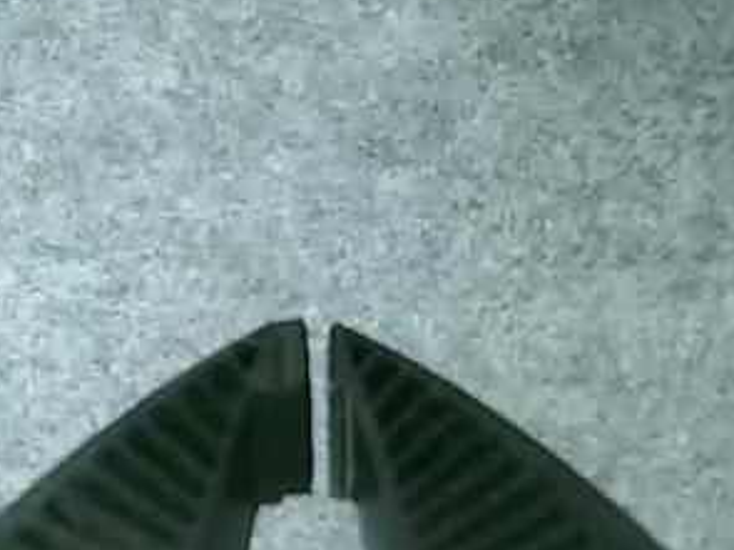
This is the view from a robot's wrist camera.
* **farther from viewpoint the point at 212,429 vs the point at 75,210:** point at 75,210
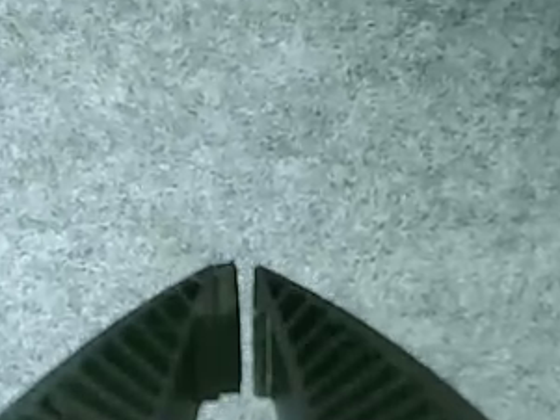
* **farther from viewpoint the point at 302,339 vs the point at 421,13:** point at 421,13
